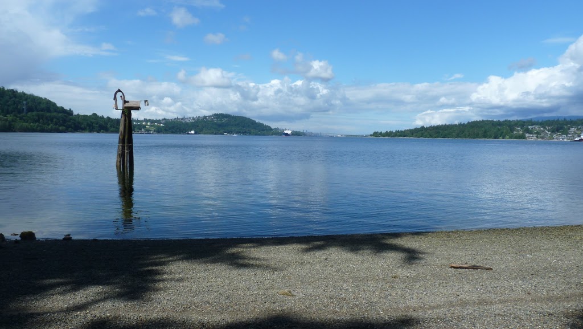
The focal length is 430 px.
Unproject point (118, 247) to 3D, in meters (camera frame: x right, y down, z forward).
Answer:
(-4.29, 2.04, 10.69)

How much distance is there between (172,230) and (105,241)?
310 cm

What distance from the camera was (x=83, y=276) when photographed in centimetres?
758

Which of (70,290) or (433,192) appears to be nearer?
(70,290)

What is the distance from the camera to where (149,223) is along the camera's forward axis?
15.7 metres

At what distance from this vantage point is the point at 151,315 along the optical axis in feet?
18.4

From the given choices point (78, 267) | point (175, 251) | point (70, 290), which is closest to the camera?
point (70, 290)

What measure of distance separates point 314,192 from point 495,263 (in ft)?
54.3

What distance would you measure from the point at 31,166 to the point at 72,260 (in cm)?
3354

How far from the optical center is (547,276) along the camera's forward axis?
7504 millimetres

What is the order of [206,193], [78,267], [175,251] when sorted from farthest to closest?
[206,193] > [175,251] > [78,267]

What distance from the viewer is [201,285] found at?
699 cm

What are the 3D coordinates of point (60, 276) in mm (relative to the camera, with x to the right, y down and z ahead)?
(-4042, 1964, 7570)

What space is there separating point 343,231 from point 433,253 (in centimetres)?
549

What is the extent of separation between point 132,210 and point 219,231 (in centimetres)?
583

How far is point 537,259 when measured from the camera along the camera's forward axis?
28.9 feet

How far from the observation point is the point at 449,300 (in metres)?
6.24

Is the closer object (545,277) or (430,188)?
(545,277)

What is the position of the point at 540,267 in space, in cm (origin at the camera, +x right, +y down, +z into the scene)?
(469, 194, 815)

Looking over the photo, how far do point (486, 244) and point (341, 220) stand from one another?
21.9 feet

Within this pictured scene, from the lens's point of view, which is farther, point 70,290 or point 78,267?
point 78,267

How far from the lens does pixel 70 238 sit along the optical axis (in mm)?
12047

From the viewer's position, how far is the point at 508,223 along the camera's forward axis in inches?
664
